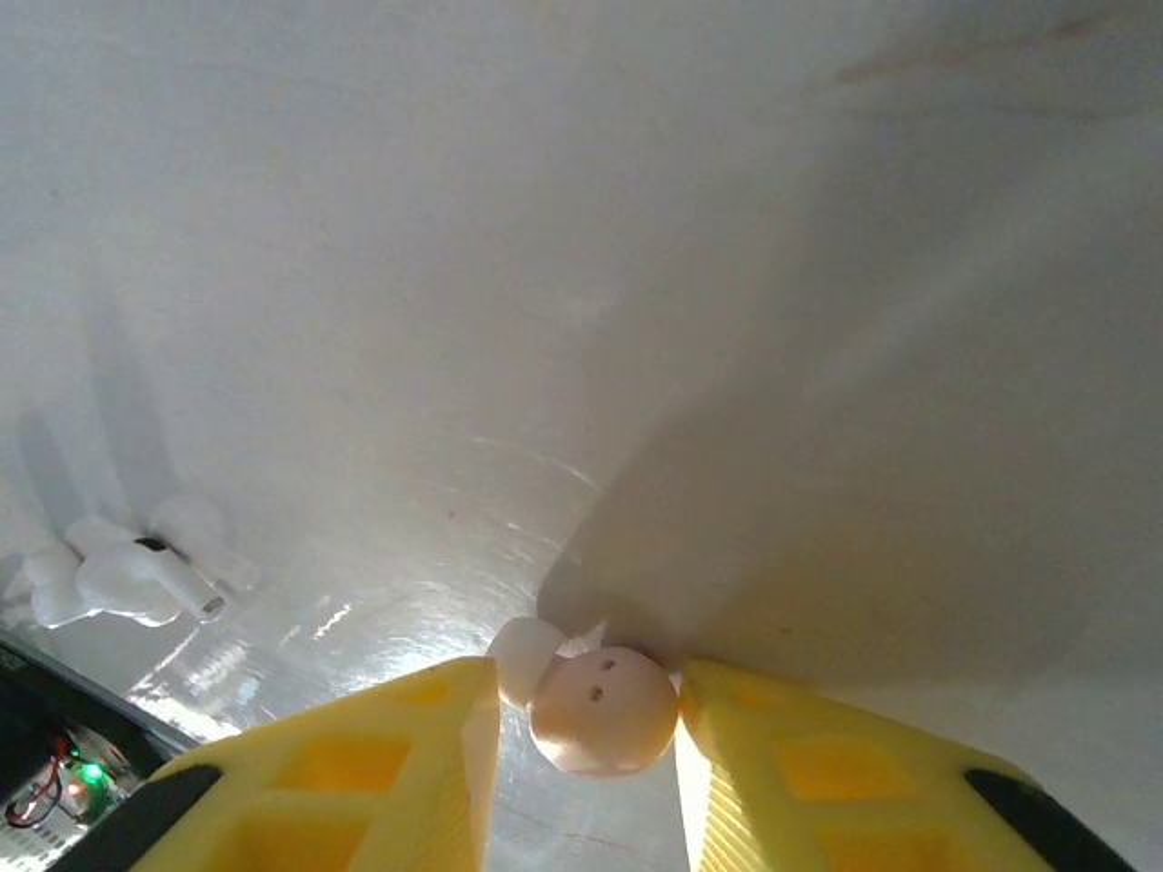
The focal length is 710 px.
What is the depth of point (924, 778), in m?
0.06
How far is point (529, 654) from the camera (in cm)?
9.6
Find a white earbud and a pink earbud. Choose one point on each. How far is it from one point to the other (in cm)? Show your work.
White earbud: at (518, 658), depth ≈ 9.6 cm
Pink earbud: at (604, 713), depth ≈ 8.5 cm
Difference across the image ≈ 1.2 cm
Depth difference = 9.6 - 8.5 = 1.1 cm
Distance = √(difference across the image² + depth difference²) = √(1.2² + 1.1²) = 1.6 cm
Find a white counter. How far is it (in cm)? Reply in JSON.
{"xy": [727, 273], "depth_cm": 5.7}
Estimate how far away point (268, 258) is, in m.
0.08
